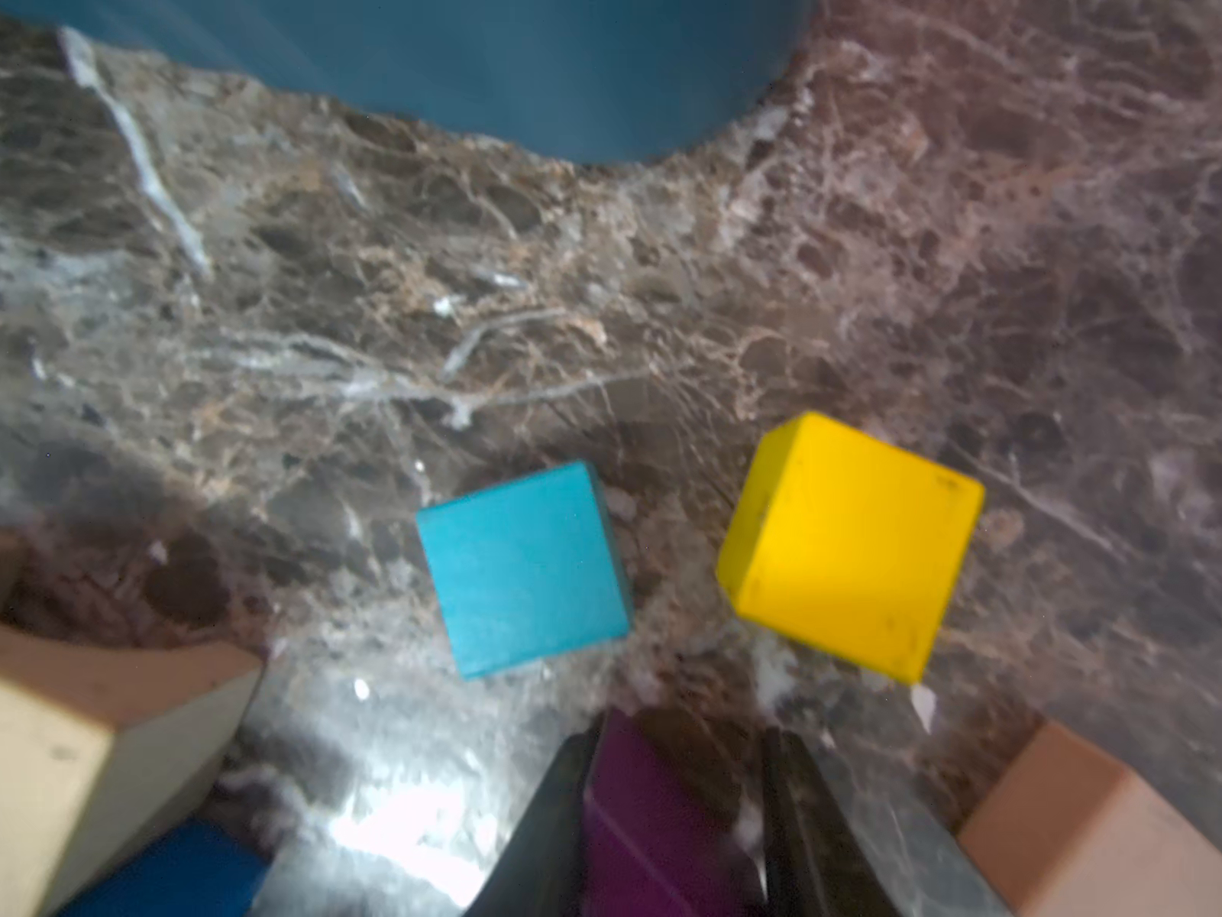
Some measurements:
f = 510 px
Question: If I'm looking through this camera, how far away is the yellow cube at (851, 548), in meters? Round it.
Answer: Approximately 0.07 meters.

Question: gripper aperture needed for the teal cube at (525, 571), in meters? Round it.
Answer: Around 0.03 meters, I'd say.

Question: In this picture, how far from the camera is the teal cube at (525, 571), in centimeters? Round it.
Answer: 9 centimeters or so.

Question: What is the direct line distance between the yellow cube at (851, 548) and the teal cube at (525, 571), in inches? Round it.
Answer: Just about 2 inches.

